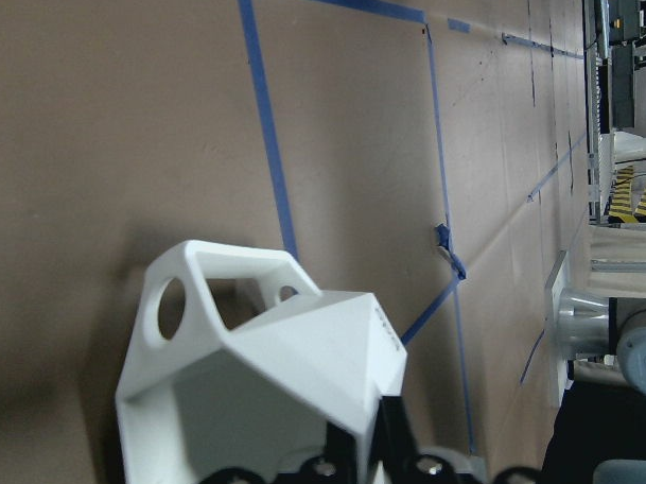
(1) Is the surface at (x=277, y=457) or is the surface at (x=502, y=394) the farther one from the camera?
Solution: The surface at (x=502, y=394).
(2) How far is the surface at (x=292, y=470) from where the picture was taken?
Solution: 5 in.
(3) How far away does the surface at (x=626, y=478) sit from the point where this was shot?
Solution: 15 in.
